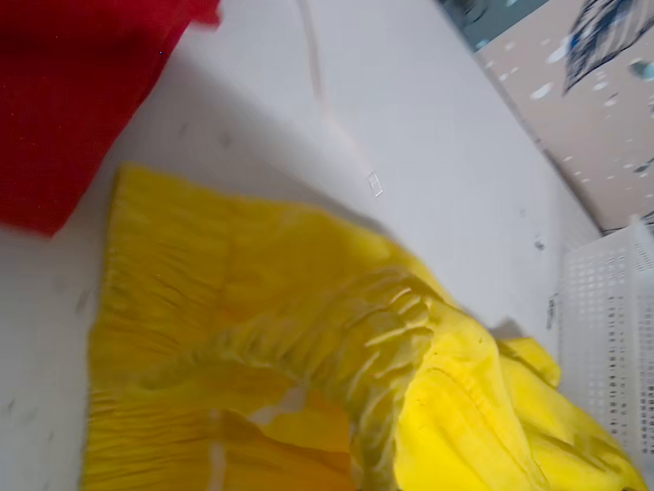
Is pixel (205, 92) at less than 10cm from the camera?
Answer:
nope
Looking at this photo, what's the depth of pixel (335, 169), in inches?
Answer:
11.7in
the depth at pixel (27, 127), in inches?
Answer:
6.5in
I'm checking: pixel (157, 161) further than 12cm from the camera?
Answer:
yep
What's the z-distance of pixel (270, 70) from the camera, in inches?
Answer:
10.8in
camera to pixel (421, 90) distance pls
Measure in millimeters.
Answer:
384mm
